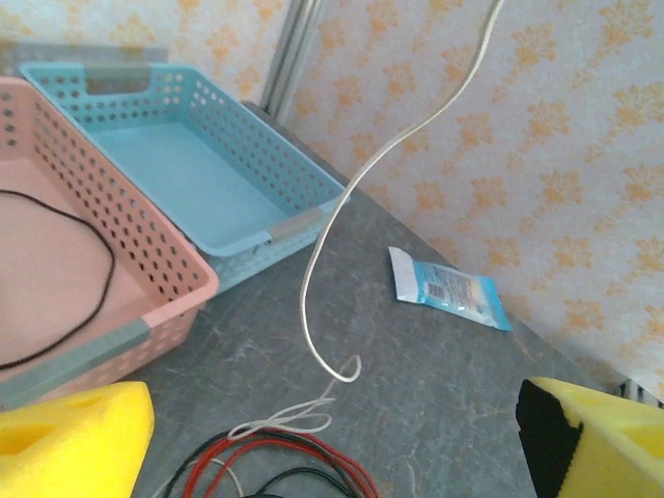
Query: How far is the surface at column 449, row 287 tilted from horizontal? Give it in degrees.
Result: 8
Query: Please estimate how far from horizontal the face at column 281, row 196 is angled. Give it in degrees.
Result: 85
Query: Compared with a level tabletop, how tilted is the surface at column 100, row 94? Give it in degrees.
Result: 80
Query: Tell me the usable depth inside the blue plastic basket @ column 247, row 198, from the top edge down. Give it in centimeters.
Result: 8.1
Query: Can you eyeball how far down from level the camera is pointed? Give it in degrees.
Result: 37
